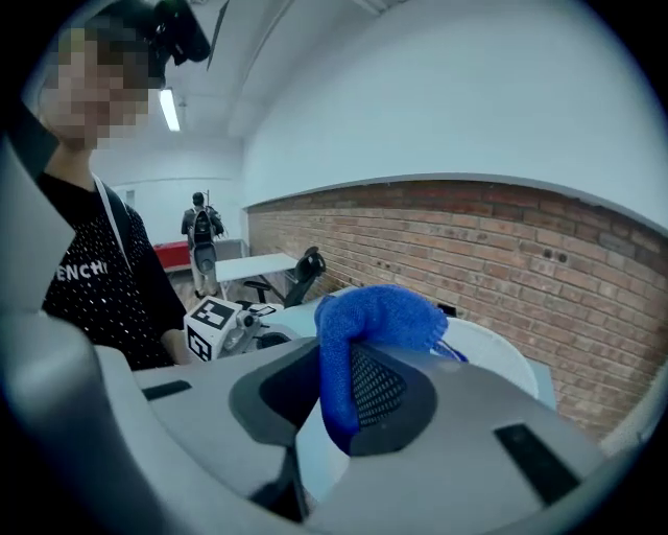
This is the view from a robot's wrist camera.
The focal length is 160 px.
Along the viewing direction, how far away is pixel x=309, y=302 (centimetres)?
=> 87.8 cm
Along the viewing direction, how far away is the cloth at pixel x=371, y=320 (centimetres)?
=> 9.5 cm
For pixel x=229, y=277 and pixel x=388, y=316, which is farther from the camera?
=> pixel x=229, y=277
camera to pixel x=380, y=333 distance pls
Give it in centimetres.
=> 9.6 cm
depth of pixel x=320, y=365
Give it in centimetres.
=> 8.8 cm
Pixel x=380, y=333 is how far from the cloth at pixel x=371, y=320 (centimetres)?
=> 1.2 cm
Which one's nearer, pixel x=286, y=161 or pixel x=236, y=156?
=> pixel x=286, y=161
